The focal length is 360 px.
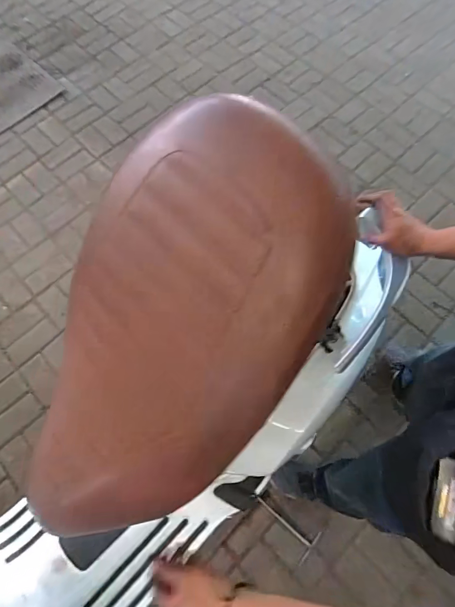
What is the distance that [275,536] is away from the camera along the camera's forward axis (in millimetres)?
1216

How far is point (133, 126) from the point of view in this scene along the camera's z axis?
190.7 cm

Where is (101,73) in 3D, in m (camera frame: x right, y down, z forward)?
(-0.771, -1.402, 2.217)

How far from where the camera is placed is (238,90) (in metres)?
2.02

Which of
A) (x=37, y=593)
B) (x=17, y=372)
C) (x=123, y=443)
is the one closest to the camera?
(x=123, y=443)

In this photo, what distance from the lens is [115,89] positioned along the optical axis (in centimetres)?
212.2

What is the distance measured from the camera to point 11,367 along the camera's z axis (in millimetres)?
1481

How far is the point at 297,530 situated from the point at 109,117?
210.9 centimetres

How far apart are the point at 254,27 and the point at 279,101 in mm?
584

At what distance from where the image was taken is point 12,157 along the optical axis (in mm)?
1955

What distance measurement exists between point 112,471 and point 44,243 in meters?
1.43

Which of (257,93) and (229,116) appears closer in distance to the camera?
(229,116)

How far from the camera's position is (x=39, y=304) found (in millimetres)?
1590

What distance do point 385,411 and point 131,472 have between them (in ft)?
3.65

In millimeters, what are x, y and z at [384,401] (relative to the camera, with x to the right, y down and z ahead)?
(567, 355, 1314)

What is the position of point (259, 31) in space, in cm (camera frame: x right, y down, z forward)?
(18.6, -160.0, 214.2)

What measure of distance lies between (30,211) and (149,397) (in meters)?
1.74

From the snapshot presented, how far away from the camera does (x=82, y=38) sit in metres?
2.25

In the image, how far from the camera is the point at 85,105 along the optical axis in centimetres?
203.1

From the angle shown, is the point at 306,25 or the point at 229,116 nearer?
the point at 229,116

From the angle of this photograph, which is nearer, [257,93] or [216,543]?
[216,543]

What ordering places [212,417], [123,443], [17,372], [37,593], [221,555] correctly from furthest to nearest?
[17,372] > [221,555] > [37,593] > [123,443] > [212,417]

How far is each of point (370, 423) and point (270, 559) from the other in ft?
1.85
